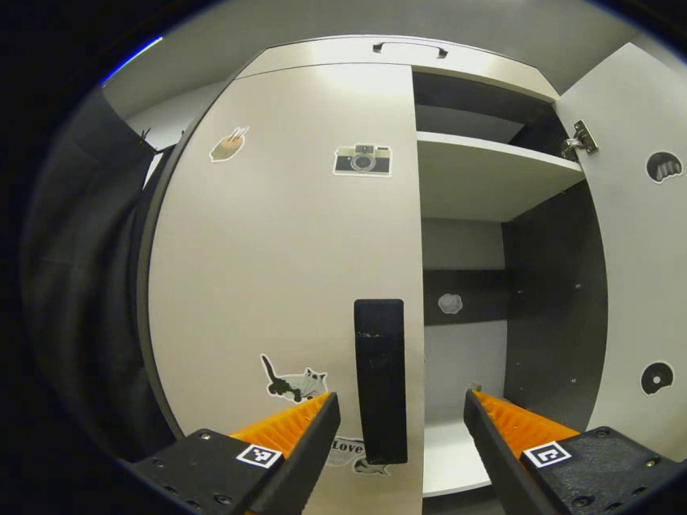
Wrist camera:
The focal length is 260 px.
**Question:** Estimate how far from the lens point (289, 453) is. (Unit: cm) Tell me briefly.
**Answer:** The distance between the lens and point (289, 453) is 7.3 cm.

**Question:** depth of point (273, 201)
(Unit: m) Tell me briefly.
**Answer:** In camera coordinates, point (273, 201) has a depth of 0.205 m.

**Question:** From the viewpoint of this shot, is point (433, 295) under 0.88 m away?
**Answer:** yes

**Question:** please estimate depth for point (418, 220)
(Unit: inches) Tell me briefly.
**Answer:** Point (418, 220) has a depth from the camera of 7.5 in.

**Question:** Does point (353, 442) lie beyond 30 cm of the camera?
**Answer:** no

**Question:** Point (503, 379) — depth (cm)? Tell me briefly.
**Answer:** The z-distance from the camera to point (503, 379) is 42.6 cm.

